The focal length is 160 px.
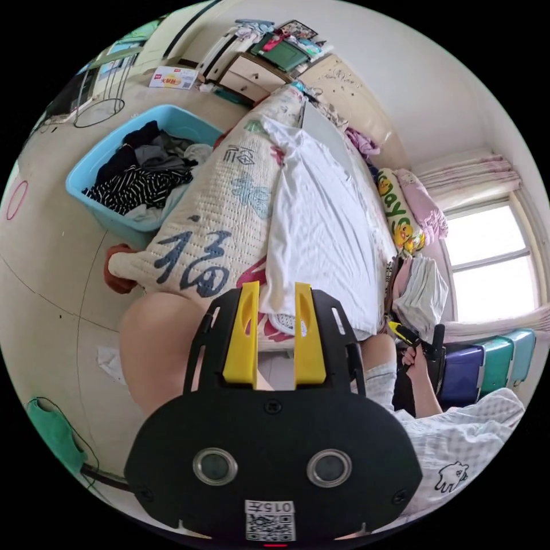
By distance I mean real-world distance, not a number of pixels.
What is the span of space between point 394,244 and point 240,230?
1.675 meters

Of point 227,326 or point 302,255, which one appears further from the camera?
point 302,255

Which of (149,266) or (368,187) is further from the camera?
(368,187)

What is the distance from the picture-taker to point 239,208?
223 mm

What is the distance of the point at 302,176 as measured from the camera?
13.43 inches

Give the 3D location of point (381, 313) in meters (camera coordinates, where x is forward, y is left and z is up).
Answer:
(0.622, -0.474, -0.145)

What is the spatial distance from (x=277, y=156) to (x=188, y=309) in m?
0.391

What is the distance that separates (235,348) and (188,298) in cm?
14.4

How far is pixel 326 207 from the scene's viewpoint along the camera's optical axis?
389 mm

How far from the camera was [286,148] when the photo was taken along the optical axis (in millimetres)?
345

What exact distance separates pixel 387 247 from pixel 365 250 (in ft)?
1.955

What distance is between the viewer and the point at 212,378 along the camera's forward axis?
0.190 ft

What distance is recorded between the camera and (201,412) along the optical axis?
4.1 cm

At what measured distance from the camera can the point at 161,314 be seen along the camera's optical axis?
13.6 cm

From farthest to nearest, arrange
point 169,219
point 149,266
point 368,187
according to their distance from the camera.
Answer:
point 368,187 → point 169,219 → point 149,266

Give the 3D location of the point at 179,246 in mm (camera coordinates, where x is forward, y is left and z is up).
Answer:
(173, 119, 42)

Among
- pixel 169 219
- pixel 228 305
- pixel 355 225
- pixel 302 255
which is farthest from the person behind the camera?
pixel 355 225

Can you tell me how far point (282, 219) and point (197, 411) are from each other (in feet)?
0.900

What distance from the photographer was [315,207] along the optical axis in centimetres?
35.0

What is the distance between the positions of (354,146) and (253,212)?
1986 millimetres

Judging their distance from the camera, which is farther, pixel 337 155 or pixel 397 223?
pixel 397 223

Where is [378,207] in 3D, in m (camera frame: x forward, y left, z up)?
(1.103, -0.862, 0.616)

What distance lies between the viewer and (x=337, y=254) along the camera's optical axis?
37.1 centimetres
